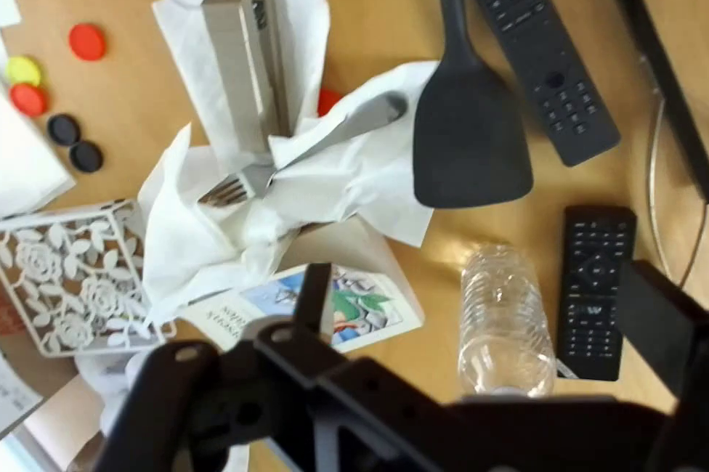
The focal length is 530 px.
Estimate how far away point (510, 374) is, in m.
0.330
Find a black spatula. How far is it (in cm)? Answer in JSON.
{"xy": [472, 169], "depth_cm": 41.6}
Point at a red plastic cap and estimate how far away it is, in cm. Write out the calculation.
Position in the image: (85, 38)
Opposite edges: (87, 23), (87, 59)
Size in pixels = 59 - 23 = 36 px
Physical size: about 3.1 cm
Depth = focal length * physical size / size in pixels = 530 * 3.1 / 36 = 45.6 cm
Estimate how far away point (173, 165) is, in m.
0.465
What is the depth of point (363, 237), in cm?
46.2
